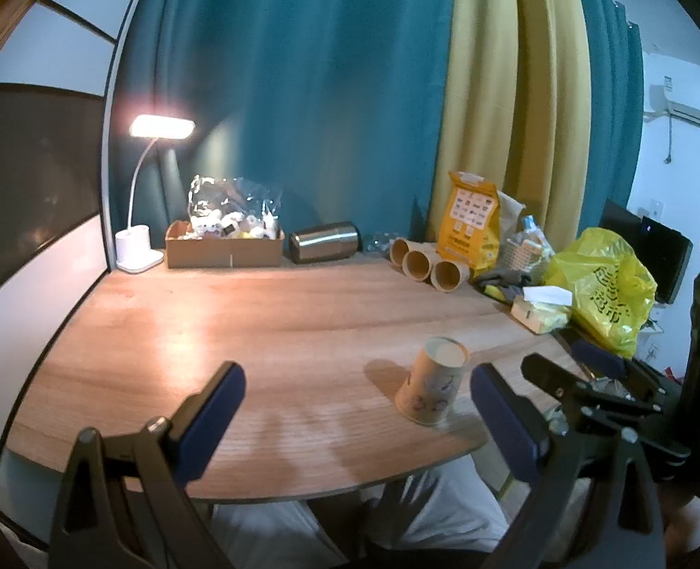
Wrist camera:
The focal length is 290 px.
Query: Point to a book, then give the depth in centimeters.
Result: I don't see any book in this image.
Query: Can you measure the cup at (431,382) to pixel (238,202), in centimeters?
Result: Roughly 52.7 cm.
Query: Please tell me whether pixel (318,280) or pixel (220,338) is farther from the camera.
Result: Pixel (318,280) is more distant.
